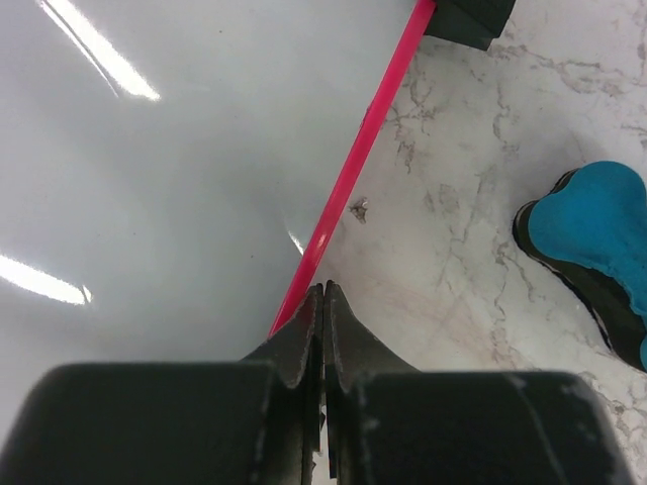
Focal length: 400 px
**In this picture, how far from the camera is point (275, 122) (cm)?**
16.4 centimeters

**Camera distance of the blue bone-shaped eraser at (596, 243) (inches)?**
4.9 inches

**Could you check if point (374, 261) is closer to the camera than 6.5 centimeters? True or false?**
false

